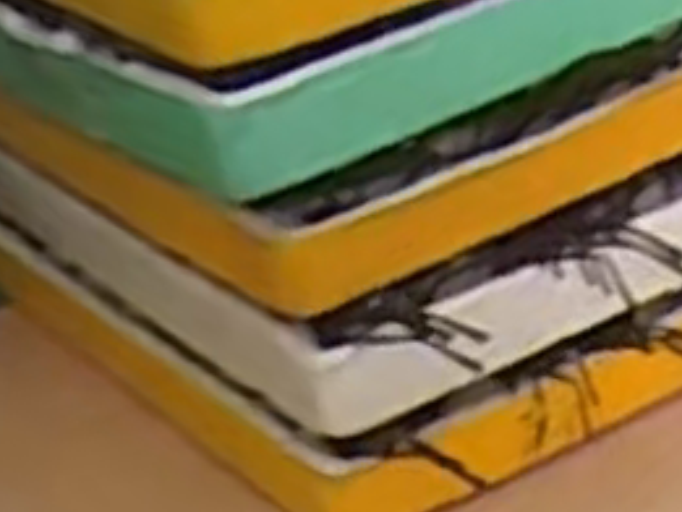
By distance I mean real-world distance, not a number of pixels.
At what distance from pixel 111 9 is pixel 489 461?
370mm

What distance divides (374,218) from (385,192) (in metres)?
0.073

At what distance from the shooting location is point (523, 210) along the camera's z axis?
1.142 metres

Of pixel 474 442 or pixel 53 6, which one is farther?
pixel 53 6

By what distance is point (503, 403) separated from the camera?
1.142m

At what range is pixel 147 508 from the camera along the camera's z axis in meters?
1.186

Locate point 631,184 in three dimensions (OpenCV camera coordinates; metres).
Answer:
(0.192, -0.048, 1.183)

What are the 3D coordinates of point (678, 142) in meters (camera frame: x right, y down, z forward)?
(0.225, -0.076, 1.186)

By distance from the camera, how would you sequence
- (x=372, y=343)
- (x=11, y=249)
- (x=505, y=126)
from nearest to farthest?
1. (x=372, y=343)
2. (x=505, y=126)
3. (x=11, y=249)

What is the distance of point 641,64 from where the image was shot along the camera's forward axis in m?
1.169

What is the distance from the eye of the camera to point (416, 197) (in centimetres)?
109.4

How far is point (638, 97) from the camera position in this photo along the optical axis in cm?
117.1

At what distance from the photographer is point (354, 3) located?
99.5 centimetres

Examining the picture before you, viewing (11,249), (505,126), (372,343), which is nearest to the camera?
(372,343)

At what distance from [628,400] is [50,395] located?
44.9 cm

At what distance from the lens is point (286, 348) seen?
43.42 inches

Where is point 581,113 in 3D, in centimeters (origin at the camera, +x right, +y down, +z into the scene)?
(15.8, -9.4, 117.5)

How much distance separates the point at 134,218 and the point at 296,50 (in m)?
0.282

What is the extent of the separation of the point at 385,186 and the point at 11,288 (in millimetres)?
503

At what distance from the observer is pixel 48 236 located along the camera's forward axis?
56.80 inches

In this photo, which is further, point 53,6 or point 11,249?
point 11,249

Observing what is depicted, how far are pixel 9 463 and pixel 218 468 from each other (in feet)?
0.513
